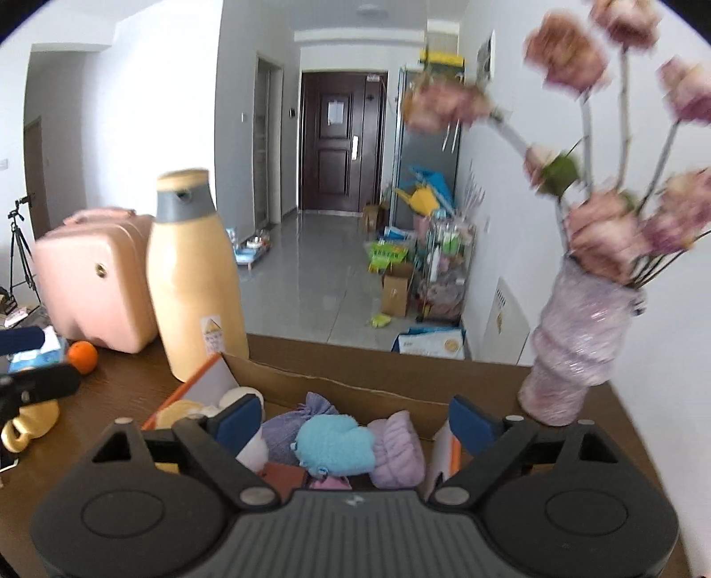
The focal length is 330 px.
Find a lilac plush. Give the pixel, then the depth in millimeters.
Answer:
[396,449], 330 millimeters

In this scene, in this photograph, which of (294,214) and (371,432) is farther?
(294,214)

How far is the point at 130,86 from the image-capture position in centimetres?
194.1

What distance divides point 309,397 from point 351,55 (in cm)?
474.9

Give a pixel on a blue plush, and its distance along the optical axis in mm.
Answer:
(336, 447), 320 mm

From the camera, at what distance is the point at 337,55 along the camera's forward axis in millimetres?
3456

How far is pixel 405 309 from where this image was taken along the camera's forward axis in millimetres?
2153

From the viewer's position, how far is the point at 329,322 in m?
2.16

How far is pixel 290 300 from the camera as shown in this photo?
241.1 centimetres

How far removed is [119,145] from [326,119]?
109.00 inches

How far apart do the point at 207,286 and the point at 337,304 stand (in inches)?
76.51

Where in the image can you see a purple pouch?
(307,414)

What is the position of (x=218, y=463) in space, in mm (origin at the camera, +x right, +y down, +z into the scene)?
(-34, 36, 71)

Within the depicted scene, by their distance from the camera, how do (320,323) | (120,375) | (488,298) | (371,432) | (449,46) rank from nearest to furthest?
(371,432) → (120,375) → (488,298) → (320,323) → (449,46)

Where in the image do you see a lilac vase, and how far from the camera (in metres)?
(578,347), 0.357 metres

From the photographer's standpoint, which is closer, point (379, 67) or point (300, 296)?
point (300, 296)

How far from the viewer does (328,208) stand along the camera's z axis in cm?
460.2

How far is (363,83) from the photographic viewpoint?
3653mm

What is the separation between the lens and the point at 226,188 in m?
2.66

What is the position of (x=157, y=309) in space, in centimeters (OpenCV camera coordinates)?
(-29.9, -1.3, 43.1)

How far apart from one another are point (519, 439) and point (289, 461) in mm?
304

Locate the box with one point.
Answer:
[338, 385]
